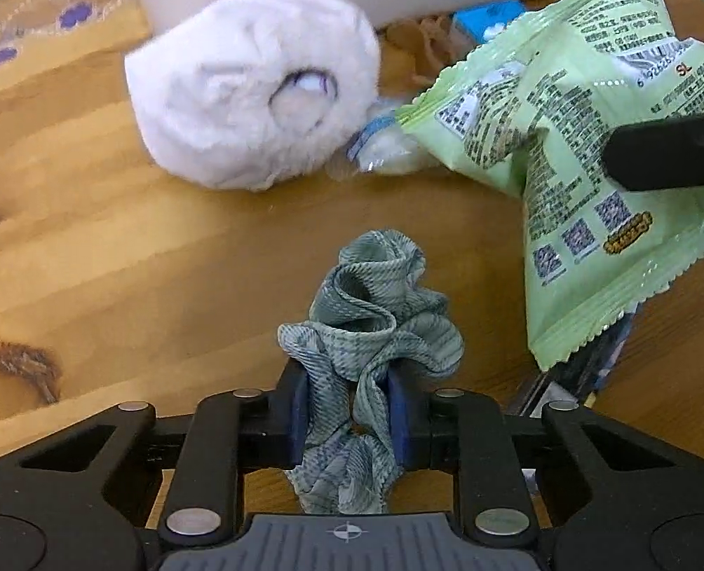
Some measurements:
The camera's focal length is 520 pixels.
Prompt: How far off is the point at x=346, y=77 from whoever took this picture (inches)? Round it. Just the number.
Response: 8

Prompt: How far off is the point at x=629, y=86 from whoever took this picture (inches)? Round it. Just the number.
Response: 5

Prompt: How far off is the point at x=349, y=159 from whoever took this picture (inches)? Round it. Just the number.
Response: 9

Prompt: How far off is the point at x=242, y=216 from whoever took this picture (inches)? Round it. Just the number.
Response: 9

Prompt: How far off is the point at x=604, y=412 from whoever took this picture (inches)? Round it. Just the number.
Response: 8

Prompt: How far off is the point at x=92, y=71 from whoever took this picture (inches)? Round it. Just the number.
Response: 10

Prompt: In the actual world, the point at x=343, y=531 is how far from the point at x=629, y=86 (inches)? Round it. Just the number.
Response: 5

